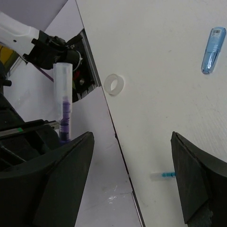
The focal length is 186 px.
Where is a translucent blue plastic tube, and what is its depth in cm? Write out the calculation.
Pixel: (213, 49)
Edge pixels: (204, 74), (220, 27)
Span in pixels = sqrt((220 - 204)^2 + (74 - 27)^2) = 50 px
Actual span ≈ 8.6 cm
Depth = focal length * actual span / span in pixels = 186 * 8.6 / 50 = 32.0 cm
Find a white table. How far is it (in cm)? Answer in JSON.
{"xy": [177, 71], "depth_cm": 38.3}
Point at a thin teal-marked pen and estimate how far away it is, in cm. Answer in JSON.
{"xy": [162, 175], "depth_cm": 36.2}
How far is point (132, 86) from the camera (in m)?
0.447
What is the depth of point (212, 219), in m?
0.073
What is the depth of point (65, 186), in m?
0.094
